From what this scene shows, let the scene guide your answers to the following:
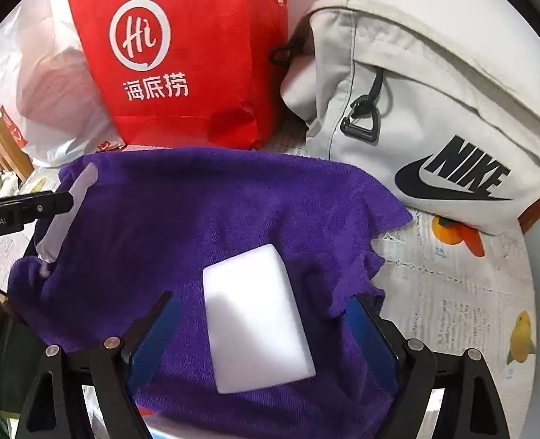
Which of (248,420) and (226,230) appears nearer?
(248,420)

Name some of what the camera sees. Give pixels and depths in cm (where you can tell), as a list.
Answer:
- white sponge block (255, 319): 11.3 cm
- grey Nike bag (430, 126): 14.1 cm
- pouch (58, 234)

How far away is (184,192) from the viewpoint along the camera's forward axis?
0.219m

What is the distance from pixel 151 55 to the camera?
0.163 meters

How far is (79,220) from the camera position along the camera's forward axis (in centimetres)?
20.4

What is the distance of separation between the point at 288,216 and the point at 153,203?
134mm

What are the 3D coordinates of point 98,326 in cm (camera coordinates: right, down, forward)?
(-14.5, 8.8, 14.2)

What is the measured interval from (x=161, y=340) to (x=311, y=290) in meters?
0.109

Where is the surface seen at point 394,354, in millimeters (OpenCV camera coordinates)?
(43, 45, 61)

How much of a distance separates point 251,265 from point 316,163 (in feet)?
0.360

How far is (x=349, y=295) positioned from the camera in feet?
0.413

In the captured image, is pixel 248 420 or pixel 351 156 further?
pixel 351 156

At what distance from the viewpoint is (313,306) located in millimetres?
152

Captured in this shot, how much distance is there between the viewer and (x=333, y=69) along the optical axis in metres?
0.164

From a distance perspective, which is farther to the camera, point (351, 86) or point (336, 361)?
point (351, 86)

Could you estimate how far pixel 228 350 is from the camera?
0.108 metres

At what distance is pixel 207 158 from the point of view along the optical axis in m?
0.209

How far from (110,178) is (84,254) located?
0.093m
